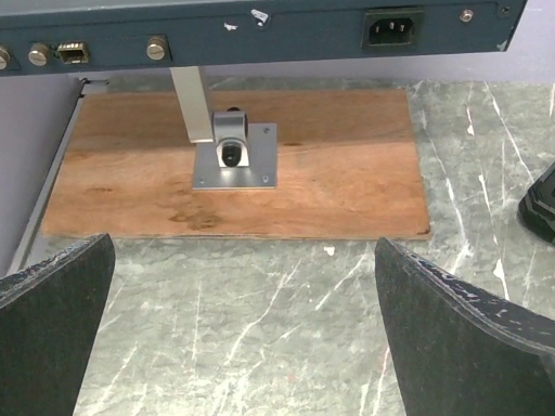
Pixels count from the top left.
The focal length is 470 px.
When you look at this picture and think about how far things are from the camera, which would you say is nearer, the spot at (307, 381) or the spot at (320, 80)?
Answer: spot at (307, 381)
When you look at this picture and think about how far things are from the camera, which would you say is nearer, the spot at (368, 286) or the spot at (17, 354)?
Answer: spot at (17, 354)
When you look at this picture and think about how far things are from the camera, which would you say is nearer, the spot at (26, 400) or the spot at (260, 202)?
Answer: spot at (26, 400)
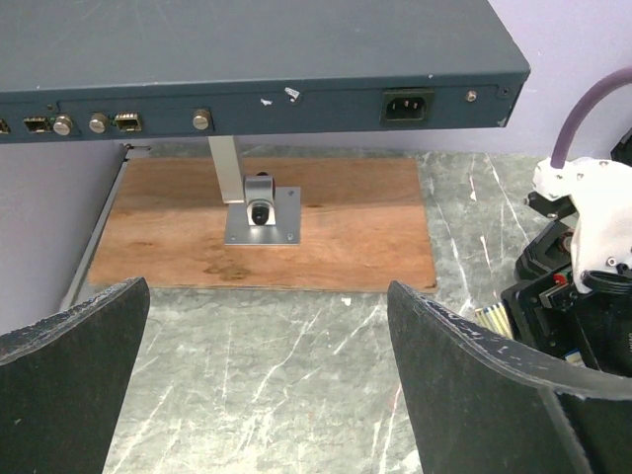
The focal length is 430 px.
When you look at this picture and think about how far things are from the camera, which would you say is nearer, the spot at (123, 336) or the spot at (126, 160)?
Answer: spot at (123, 336)
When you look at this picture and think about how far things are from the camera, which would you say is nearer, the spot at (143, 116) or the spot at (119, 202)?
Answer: spot at (143, 116)
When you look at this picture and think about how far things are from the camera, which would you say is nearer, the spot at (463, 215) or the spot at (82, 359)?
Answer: spot at (82, 359)
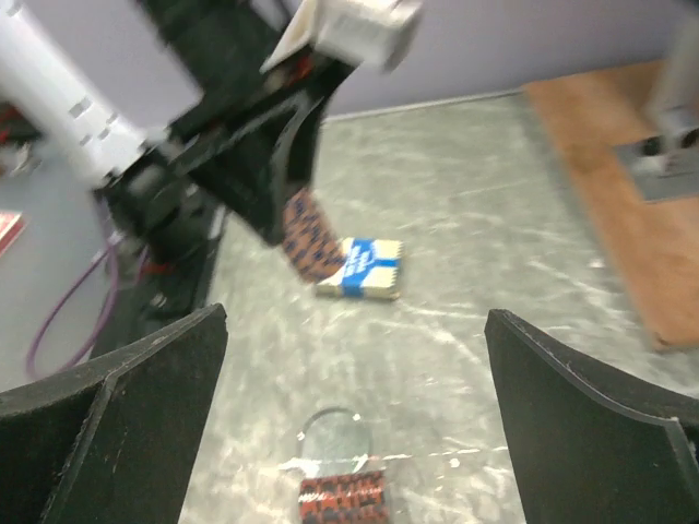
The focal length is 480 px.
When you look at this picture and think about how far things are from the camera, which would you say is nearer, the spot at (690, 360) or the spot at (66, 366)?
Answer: spot at (690, 360)
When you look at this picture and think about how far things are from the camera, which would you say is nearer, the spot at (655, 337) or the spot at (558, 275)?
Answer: spot at (655, 337)
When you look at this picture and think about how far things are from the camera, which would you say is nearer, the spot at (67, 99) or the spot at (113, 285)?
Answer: spot at (67, 99)
